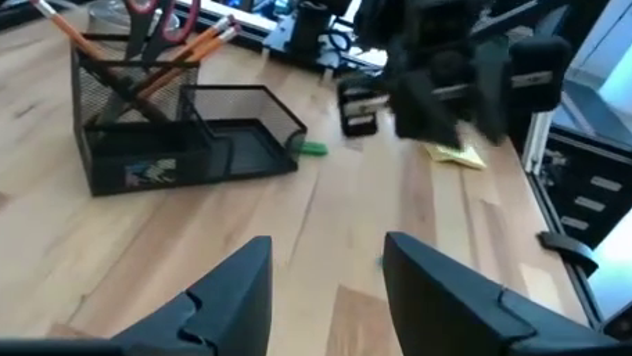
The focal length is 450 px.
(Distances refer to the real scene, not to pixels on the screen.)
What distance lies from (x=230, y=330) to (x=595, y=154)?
82.4 centimetres

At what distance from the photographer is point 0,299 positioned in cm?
27.1

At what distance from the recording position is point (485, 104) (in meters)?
0.340

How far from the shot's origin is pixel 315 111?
617 mm

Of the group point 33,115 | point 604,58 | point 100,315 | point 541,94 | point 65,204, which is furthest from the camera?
point 604,58

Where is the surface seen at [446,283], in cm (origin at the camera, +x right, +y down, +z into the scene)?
(2.2, 1.8, 7.7)

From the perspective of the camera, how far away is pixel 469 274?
0.081m

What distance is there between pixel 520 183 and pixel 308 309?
0.402m

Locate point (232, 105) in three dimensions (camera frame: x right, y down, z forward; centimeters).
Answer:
(-9.6, -8.2, 50.9)

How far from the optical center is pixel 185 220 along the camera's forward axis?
0.376 metres

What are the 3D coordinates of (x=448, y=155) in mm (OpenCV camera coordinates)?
(173, -29, 600)

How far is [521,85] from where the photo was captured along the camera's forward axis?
383 millimetres

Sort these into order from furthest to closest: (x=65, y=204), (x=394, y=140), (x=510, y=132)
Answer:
(x=510, y=132) > (x=394, y=140) > (x=65, y=204)

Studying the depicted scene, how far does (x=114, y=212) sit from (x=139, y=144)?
0.083 metres

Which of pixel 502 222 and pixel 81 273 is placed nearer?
pixel 81 273

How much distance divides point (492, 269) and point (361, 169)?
17.5 centimetres

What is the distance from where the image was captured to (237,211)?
15.97 inches

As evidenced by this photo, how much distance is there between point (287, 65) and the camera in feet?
2.367

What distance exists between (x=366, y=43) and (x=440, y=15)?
15.9cm

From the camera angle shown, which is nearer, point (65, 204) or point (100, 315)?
point (100, 315)

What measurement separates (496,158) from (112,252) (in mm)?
536

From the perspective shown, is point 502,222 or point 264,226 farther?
point 502,222

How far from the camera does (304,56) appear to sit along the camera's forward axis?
0.723 metres
